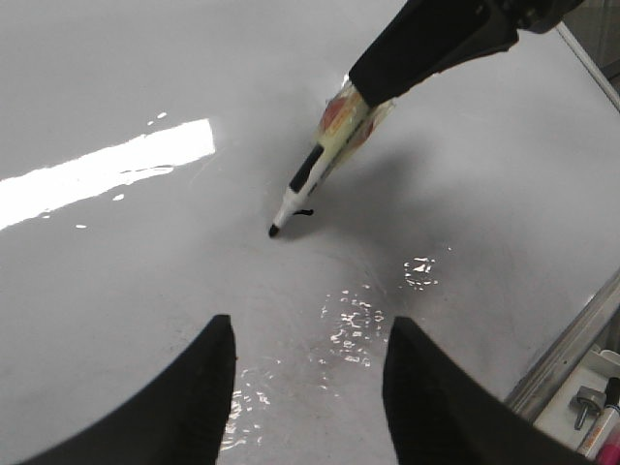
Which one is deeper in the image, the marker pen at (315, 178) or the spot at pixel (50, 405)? the marker pen at (315, 178)
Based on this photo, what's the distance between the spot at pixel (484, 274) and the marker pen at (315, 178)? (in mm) about 158 mm
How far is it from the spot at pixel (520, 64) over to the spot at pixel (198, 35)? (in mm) about 339 mm
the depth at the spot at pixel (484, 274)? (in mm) about 338 mm
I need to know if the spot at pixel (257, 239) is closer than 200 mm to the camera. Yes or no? no
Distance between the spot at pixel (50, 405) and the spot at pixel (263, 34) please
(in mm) about 254 mm
